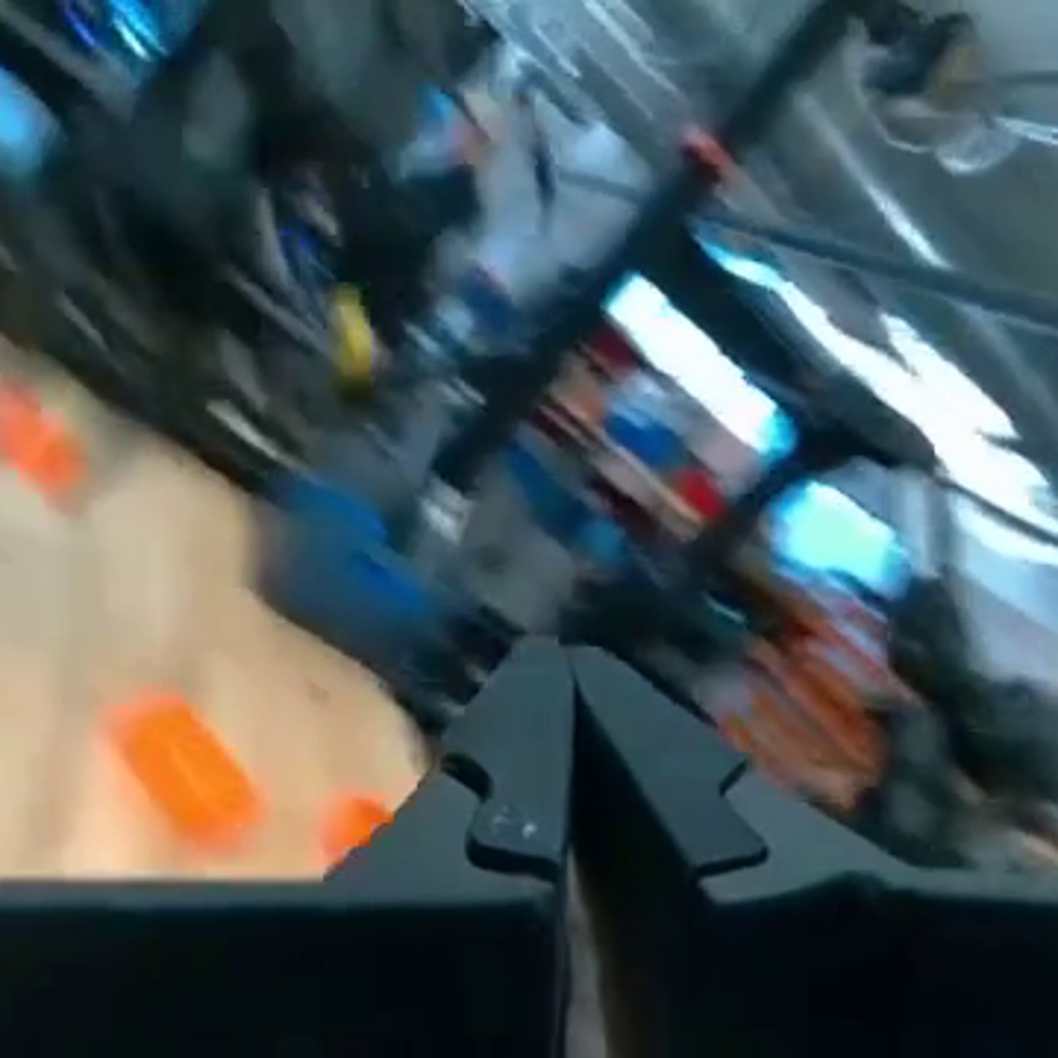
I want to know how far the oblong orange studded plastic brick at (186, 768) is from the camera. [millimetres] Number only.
403
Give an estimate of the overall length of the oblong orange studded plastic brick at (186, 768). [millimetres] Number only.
75
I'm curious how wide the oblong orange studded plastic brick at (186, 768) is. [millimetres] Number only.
37
